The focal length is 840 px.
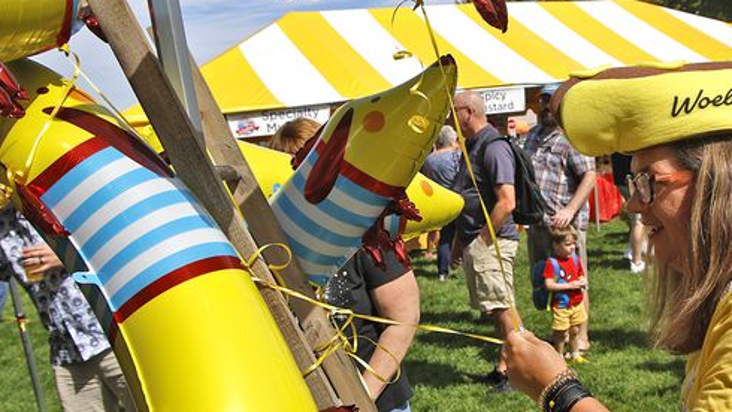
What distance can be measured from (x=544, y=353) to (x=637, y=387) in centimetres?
379

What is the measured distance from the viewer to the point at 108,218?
4.21ft

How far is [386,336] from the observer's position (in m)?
2.69

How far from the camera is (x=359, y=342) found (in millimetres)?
2752

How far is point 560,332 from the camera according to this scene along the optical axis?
17.9 ft

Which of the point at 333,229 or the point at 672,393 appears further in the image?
the point at 672,393

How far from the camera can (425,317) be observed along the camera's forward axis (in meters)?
7.10

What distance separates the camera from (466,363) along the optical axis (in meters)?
5.94

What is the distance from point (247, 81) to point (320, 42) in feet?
4.53

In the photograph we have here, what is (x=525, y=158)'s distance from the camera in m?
5.18

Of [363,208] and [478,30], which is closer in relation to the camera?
[363,208]

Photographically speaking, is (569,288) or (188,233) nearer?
(188,233)

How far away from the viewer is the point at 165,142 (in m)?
1.46

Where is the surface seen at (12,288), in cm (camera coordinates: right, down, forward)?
(-208, 48, 510)

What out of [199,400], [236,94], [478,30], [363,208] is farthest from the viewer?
[478,30]

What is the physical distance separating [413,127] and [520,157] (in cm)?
365

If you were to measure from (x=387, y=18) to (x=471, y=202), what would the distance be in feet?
23.9

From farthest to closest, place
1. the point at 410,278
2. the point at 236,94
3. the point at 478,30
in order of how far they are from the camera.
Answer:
the point at 478,30 > the point at 236,94 > the point at 410,278

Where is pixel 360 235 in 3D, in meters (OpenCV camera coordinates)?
(-0.01, 0.06, 1.63)

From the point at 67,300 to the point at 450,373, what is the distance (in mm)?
2858

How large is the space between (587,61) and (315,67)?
3.98 m

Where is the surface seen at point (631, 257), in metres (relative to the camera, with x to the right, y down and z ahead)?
(2.66, 0.52, 8.35)

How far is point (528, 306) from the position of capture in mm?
7067
